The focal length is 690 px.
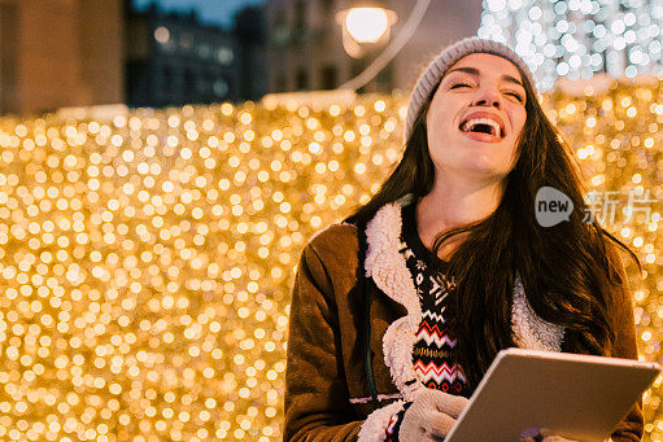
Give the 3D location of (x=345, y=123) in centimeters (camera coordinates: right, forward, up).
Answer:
(7, 360, 51)

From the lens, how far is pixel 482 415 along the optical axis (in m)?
1.20

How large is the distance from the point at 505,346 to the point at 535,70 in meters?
6.16

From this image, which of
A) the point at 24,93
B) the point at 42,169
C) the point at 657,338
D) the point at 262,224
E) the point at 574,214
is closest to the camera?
the point at 574,214

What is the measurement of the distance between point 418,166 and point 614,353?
2.25 ft

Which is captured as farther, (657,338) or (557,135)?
(657,338)

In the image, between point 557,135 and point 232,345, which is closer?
point 557,135

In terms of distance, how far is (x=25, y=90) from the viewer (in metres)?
11.4

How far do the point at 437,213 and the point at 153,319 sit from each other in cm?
268

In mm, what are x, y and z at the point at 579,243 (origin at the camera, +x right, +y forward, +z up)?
(614, 1750, -54)

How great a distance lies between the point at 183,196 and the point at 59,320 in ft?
4.04

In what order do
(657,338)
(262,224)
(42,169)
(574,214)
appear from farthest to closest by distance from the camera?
1. (42,169)
2. (262,224)
3. (657,338)
4. (574,214)

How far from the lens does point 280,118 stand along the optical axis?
12.3ft

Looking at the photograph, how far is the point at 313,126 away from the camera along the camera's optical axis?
12.1ft

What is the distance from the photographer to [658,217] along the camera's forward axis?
10.2ft

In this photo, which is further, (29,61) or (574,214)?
(29,61)

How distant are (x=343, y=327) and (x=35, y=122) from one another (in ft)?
11.7

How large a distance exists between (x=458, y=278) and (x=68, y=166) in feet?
11.1

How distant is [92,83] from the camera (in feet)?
42.0

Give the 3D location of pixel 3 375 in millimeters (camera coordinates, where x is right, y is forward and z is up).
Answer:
(-2194, 4571, -1031)

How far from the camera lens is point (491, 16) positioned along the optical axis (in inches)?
291

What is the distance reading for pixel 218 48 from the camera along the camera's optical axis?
74.7 metres

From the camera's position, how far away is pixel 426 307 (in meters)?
1.67
